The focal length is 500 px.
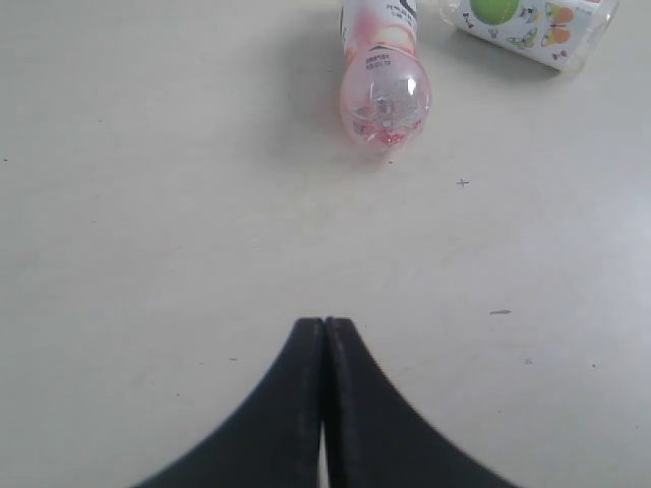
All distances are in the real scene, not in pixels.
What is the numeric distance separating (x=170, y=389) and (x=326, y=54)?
1.042 ft

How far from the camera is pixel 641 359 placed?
299 mm

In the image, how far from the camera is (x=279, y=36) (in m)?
0.467

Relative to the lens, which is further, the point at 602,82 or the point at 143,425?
the point at 602,82

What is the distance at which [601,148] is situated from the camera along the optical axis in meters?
0.407

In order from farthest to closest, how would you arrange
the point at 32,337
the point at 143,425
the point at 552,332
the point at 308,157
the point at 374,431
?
the point at 308,157
the point at 552,332
the point at 32,337
the point at 143,425
the point at 374,431

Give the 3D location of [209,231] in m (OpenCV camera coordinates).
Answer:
(-0.076, 0.006, 0.330)

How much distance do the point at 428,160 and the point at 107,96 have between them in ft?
0.848

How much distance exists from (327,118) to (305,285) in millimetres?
155

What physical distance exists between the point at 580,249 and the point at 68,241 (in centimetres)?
33.6

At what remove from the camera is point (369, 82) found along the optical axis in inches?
13.55

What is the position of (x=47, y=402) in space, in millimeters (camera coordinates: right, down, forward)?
(-142, 93, 260)

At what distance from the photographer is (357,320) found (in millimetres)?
300

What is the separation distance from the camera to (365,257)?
0.327 m

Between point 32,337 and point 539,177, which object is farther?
point 539,177

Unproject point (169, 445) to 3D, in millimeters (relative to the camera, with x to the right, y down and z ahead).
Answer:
(-77, 112, 252)

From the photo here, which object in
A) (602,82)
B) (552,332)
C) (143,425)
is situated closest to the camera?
(143,425)

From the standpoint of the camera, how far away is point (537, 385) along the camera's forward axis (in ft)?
0.932

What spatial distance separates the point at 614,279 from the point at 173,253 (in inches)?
11.30

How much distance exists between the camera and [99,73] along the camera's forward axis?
1.365 ft

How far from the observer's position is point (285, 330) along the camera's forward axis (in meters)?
0.293

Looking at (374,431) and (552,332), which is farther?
(552,332)
